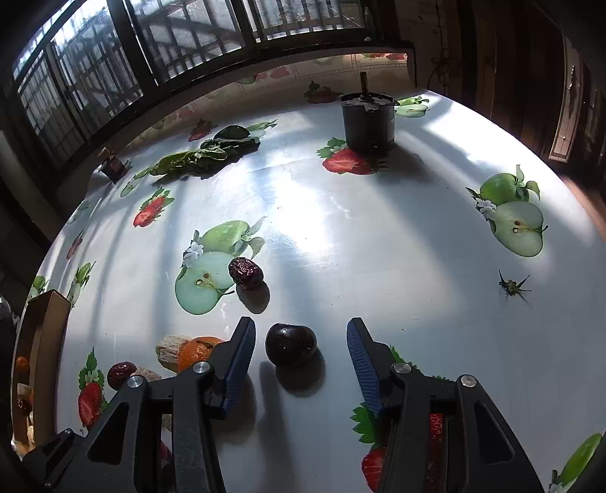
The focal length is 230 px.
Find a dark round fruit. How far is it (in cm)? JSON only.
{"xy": [290, 344], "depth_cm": 11.0}
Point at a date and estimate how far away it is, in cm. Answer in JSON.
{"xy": [245, 273], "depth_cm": 14.5}
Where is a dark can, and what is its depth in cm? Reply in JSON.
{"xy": [367, 121], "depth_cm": 19.4}
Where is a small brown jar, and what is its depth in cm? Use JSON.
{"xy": [113, 165], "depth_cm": 42.6}
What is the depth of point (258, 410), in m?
0.11
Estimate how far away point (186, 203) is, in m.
0.25
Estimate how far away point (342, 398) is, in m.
0.10
